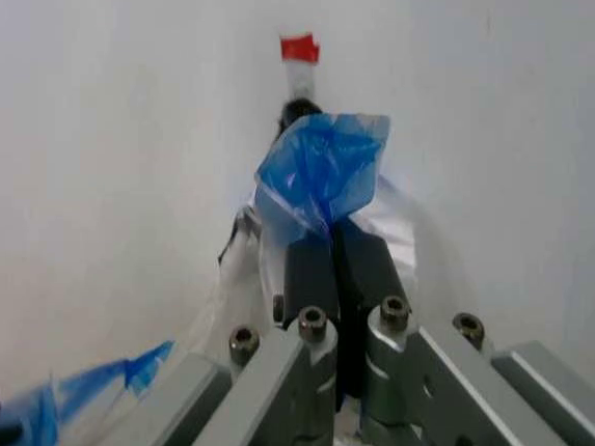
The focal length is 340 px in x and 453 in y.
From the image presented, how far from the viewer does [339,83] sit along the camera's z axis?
1.652 feet

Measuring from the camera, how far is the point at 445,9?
458mm

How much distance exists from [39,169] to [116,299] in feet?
0.79

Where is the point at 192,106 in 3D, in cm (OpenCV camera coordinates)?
(-17.4, -14.5, 55.9)

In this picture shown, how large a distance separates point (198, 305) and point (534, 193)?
1.805ft

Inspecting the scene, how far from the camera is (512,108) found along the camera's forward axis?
461mm

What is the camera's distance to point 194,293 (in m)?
0.62

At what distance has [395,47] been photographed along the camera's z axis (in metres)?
0.48

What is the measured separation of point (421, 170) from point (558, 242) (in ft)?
0.67

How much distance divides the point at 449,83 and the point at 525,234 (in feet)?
0.64

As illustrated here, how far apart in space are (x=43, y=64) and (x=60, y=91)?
48mm

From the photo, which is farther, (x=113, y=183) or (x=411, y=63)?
(x=113, y=183)

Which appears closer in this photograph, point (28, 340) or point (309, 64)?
point (309, 64)

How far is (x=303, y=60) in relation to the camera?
50.9cm

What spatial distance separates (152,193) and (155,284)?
13.1cm

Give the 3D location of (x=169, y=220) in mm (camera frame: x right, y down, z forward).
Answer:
(-229, -3, 603)

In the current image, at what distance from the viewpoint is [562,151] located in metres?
0.46

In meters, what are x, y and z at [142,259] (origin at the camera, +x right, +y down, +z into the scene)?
(-0.290, 0.052, 0.629)

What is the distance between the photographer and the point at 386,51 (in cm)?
48.2

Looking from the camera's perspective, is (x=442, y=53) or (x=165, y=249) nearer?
(x=442, y=53)

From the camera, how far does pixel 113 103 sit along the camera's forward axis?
0.59 m
